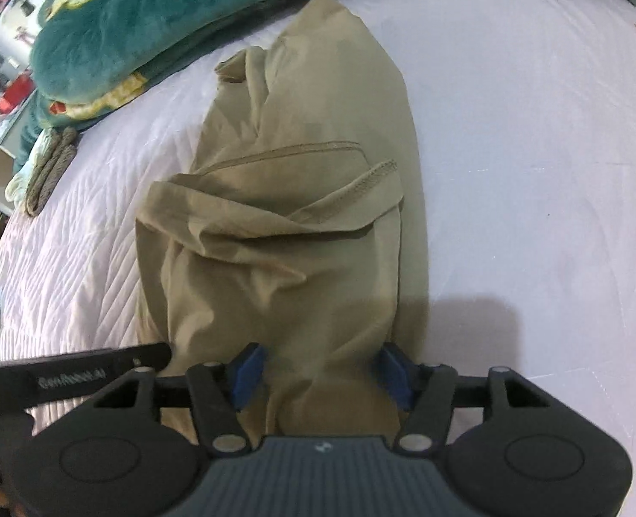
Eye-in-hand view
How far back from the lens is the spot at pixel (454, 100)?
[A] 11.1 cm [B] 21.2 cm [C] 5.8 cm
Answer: B
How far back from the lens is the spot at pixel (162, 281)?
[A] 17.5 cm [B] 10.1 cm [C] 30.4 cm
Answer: A
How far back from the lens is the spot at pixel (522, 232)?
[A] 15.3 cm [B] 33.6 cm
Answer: A
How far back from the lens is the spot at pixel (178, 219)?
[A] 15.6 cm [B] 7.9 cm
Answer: A
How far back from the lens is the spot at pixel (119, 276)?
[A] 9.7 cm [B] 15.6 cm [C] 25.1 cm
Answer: C
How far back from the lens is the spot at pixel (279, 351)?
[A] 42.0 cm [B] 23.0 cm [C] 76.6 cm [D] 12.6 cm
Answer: D
